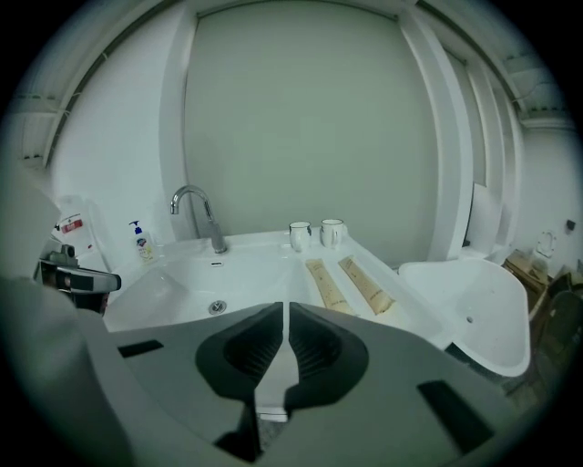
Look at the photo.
<question>What depth does the camera see the point at 383,224 at in centimetres? Round it. Tell me briefly.</question>
<answer>Somewhere near 70 centimetres.</answer>
<question>What depth does the camera see the point at 396,296 at in centimetres? Round it. Tell me briefly.</question>
<answer>Somewhere near 22 centimetres.</answer>
<question>What depth does the camera see the point at 291,130 at in centimetres? Round it. Tell me briefly.</question>
<answer>Somewhere near 54 centimetres.</answer>
<question>What depth does the camera see the point at 270,161 at in centimetres? Round it. Tell me briefly.</question>
<answer>Somewhere near 59 centimetres.</answer>
